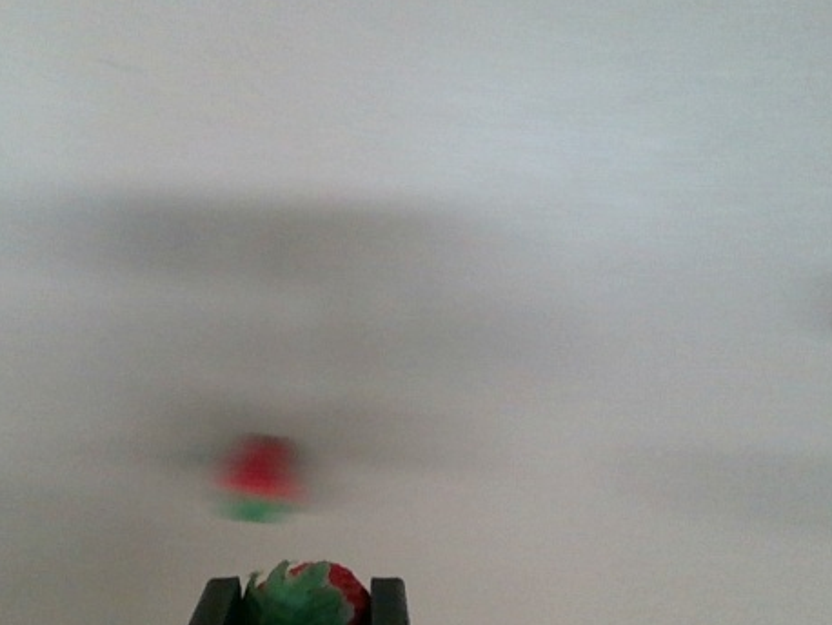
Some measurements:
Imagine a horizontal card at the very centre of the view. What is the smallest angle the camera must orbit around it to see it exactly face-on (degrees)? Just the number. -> 11
